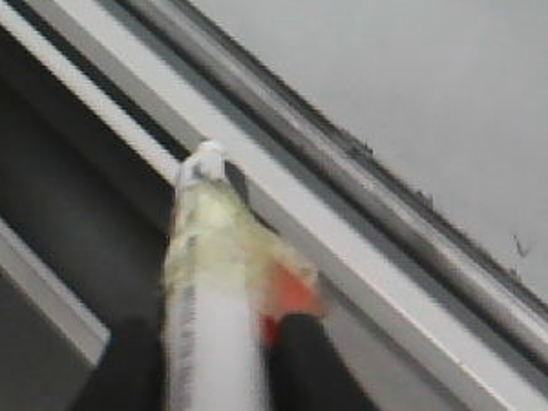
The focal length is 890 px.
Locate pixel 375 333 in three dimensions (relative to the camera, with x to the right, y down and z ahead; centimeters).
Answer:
(3.9, 5.0, 35.8)

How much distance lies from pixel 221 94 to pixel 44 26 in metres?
0.12

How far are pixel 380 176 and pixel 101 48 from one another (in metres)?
0.14

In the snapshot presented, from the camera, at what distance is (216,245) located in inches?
5.23

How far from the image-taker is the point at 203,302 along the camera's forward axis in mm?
117

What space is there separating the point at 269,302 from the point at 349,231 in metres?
0.21

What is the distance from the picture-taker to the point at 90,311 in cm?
63.5

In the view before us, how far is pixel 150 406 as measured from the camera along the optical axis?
3.58 inches

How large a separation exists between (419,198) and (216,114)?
0.10m

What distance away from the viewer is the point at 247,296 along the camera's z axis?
0.12 meters

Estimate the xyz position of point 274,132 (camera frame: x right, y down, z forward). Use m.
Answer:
(0.000, -0.026, 0.312)

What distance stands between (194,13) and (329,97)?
61 mm

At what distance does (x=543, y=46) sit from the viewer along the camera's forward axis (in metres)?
0.21

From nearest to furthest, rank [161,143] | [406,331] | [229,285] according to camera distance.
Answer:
1. [229,285]
2. [406,331]
3. [161,143]

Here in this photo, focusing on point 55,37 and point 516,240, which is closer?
point 516,240

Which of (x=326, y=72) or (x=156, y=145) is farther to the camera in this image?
(x=156, y=145)

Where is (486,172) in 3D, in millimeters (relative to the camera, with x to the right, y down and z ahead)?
(59, -9, 251)

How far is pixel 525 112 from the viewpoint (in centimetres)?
22.9

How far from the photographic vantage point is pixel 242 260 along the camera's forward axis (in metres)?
0.13

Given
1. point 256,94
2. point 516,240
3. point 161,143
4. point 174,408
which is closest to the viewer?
point 174,408

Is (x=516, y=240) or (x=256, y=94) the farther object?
(x=256, y=94)

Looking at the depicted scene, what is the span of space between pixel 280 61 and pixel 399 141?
4.8 centimetres

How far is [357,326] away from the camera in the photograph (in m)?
0.36
